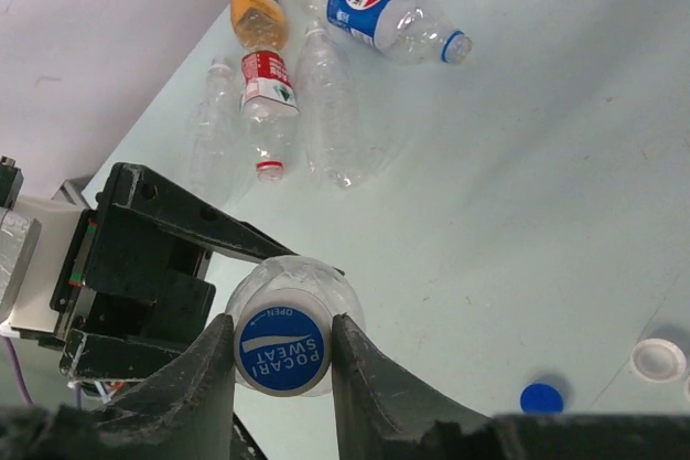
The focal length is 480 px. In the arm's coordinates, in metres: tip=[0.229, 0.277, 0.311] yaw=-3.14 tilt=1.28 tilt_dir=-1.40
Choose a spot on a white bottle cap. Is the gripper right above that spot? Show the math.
White bottle cap: at (283, 325)
Where the gripper would land: (283, 322)
Error right in the picture ≈ 0.010 m
Error up in the picture ≈ -0.006 m
Picture right, in the arm's axes = (cos(yaw), sin(yaw)) = (cos(-3.14), sin(-3.14)) = (-1.000, -0.002)
Picture up, in the arm's axes = (-sin(yaw), cos(yaw)) = (0.002, -1.000)
Move = error right × picture right + error up × picture up = 0.010 × (-1.000, -0.002) + (-0.006) × (0.002, -1.000) = (-0.010, 0.006) m
Target = tip + move = (0.229, 0.277) + (-0.010, 0.006) = (0.219, 0.283) m
Length of the move = √((-0.010)² + 0.006²) = 0.012 m
Lined up (within 0.02 m)? 0.012 < 0.02, so yes
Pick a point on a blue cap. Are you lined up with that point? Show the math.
Blue cap: at (540, 399)
Where the gripper would land: (283, 322)
Error right in the picture ≈ 0.057 m
Error up in the picture ≈ -0.008 m
Picture right, in the arm's axes = (cos(yaw), sin(yaw)) = (cos(-3.14), sin(-3.14)) = (-1.000, -0.002)
Picture up, in the arm's axes = (-sin(yaw), cos(yaw)) = (0.002, -1.000)
Move = error right × picture right + error up × picture up = 0.057 × (-1.000, -0.002) + (-0.008) × (0.002, -1.000) = (-0.057, 0.008) m
Target = tip + move = (0.229, 0.277) + (-0.057, 0.008) = (0.172, 0.285) m
Length of the move = √((-0.057)² + 0.008²) = 0.058 m
Lined up (within 0.02 m)? 0.058 ≥ 0.02, so no
